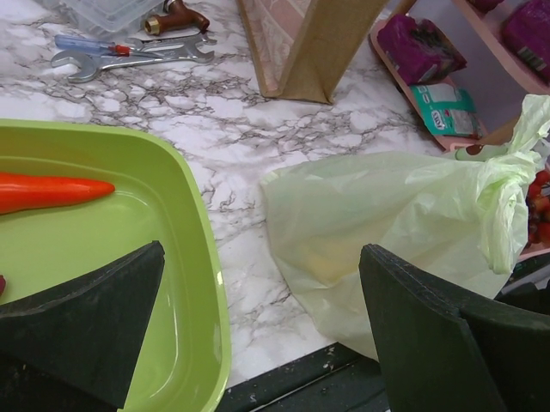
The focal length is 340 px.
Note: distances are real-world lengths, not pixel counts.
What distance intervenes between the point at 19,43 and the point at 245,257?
0.383m

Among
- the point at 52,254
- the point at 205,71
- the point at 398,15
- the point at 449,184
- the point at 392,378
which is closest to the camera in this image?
the point at 392,378

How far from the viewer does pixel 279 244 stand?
40.1 centimetres

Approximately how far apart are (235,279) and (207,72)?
1.071 feet

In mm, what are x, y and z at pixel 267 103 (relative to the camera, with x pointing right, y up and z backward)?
(-15, 172, -543)

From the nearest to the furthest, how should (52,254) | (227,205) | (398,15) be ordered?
(52,254), (227,205), (398,15)

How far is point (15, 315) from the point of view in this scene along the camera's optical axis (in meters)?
0.071

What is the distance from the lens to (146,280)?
0.419 ft

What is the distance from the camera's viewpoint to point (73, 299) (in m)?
0.084

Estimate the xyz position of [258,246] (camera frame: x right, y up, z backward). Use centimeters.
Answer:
(-2.4, -4.6, -42.2)

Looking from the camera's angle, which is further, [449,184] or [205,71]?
[205,71]

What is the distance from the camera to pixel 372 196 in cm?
30.7

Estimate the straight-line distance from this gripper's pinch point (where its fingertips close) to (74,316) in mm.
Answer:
80

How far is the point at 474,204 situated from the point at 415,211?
0.048m

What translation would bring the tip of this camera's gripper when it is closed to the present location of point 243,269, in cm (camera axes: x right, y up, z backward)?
(-3.4, -5.1, -25.1)

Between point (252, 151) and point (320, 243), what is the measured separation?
0.192m

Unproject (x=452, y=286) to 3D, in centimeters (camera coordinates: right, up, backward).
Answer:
(5.0, -2.2, -9.5)

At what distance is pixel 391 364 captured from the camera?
11.0 cm

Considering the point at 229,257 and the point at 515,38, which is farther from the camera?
the point at 515,38

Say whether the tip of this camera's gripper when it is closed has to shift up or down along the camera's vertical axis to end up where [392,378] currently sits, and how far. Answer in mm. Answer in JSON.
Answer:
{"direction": "down", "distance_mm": 36}

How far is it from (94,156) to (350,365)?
1.214ft

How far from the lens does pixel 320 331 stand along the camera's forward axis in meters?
0.403

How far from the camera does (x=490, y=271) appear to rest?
26.5cm

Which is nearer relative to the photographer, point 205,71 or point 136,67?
point 136,67

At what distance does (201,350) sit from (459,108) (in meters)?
0.669

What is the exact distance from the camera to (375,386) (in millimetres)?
402

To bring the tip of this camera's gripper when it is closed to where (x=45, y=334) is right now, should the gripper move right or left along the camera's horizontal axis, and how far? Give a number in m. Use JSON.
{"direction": "left", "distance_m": 0.043}
